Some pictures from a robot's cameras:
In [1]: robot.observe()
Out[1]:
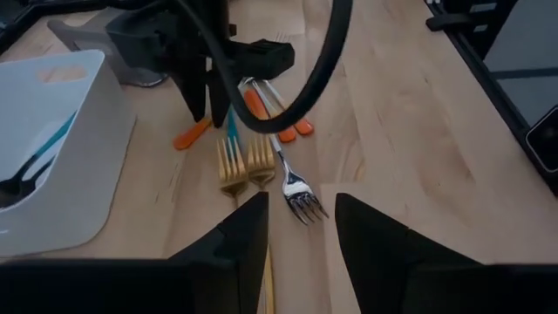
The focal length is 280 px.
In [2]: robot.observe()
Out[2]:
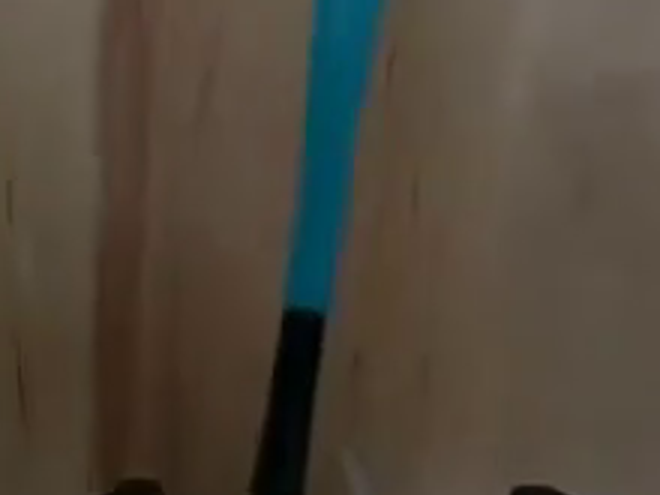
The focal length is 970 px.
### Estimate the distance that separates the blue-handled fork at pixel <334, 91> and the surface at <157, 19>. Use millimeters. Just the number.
22

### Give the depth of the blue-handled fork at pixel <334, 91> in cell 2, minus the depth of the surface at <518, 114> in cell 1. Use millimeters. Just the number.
-181

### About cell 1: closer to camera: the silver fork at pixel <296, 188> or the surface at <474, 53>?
silver fork at pixel <296, 188>

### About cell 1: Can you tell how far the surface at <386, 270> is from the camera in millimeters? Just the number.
68

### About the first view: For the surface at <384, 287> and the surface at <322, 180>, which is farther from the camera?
surface at <322, 180>

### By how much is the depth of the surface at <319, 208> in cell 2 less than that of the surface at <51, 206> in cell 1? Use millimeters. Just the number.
92

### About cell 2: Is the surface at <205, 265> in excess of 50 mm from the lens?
yes

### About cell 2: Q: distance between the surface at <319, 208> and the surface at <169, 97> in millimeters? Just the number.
21

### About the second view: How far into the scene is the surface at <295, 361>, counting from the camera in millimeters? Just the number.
113

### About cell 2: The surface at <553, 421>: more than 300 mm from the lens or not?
no

